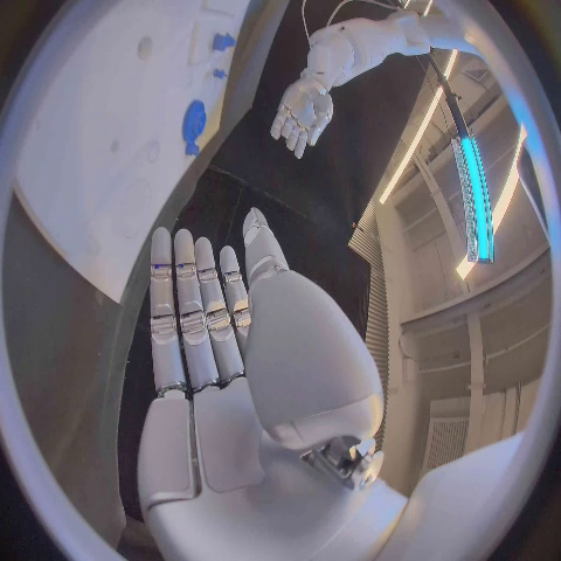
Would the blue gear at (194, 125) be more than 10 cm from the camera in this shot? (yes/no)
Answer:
Yes.
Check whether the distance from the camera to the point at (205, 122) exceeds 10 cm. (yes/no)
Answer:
Yes.
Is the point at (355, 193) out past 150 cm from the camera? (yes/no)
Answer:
No.
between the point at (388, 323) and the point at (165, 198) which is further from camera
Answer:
The point at (388, 323) is more distant.
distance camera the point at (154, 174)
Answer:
Roughly 17.1 cm from the viewpoint.
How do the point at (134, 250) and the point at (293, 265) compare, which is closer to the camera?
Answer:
The point at (134, 250) is closer to the camera.
